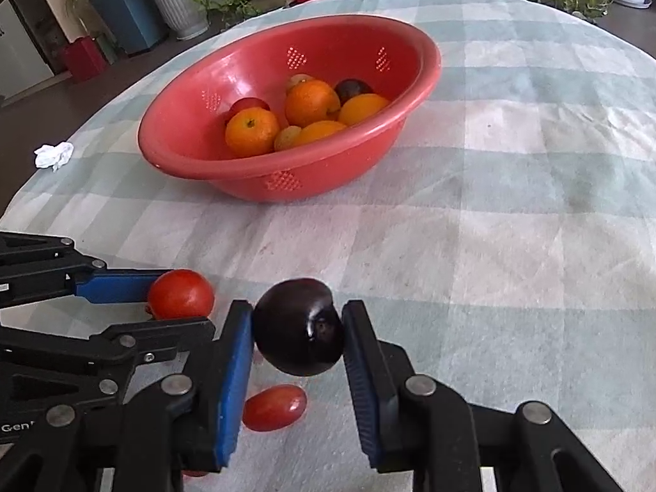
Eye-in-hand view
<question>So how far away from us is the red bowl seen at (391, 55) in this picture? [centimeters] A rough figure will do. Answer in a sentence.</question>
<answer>The red bowl seen at (391, 55) is at a depth of 26 centimeters.</answer>
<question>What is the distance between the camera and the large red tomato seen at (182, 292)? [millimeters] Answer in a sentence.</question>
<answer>Relative to the camera, the large red tomato seen at (182, 292) sits at a depth of 182 millimeters.</answer>
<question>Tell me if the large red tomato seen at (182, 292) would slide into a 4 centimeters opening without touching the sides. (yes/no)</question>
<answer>yes</answer>
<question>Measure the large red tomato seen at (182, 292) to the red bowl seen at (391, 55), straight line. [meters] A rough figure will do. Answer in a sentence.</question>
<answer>A straight line from the large red tomato seen at (182, 292) to the red bowl seen at (391, 55) would be 0.21 meters long.</answer>
